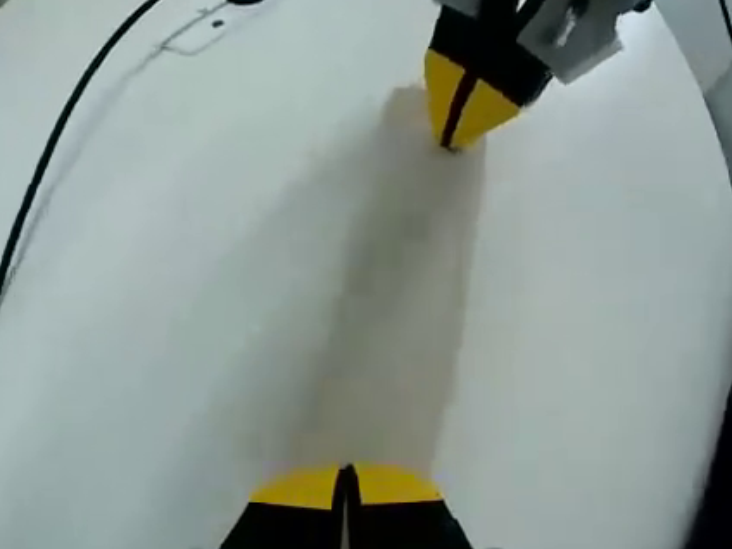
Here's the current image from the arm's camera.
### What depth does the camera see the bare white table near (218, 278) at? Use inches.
The depth is 6.4 in.

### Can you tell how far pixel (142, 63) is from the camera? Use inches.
8.1 in or so.

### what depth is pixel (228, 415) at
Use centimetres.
14.3 cm.

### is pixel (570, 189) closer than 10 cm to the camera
No

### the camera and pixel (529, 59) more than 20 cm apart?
No

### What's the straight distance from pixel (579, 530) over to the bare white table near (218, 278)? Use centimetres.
roughly 24.0 cm

